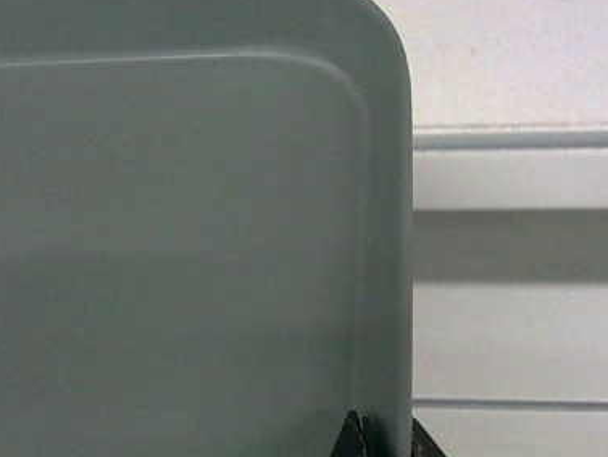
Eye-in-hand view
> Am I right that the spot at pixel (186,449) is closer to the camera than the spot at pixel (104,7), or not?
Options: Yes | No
Yes
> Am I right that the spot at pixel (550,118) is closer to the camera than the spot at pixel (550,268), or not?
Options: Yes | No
Yes
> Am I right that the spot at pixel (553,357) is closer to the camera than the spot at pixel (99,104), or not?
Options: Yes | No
No
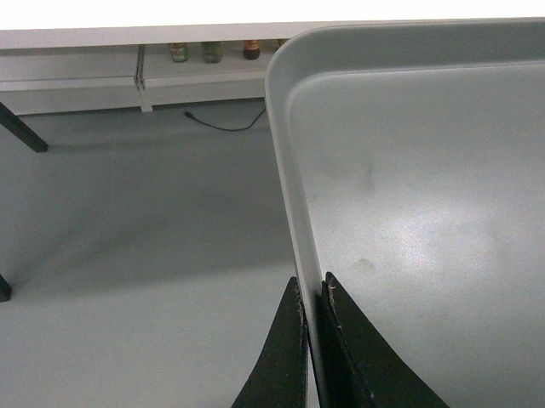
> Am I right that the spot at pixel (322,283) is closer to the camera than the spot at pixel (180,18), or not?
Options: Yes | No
Yes
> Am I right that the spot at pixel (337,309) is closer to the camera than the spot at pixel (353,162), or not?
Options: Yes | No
Yes
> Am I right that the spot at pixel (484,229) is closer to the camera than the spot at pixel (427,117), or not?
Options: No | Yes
Yes
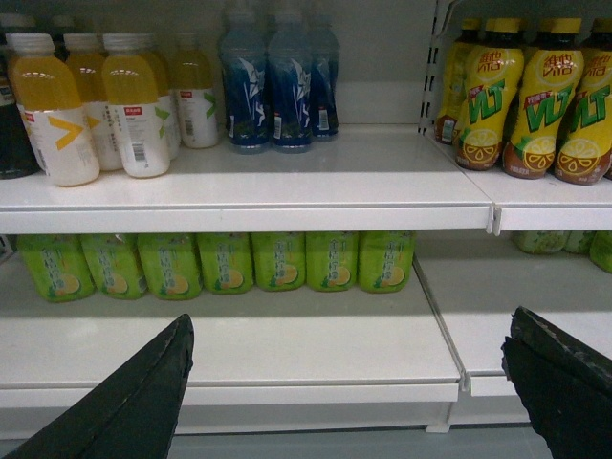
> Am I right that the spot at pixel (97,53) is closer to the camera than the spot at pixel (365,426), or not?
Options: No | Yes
Yes
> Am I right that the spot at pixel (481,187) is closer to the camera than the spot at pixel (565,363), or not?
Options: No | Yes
No
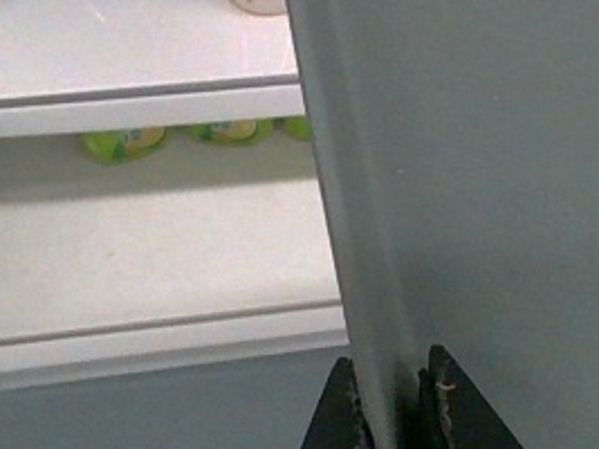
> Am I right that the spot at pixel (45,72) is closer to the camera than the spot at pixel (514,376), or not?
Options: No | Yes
No
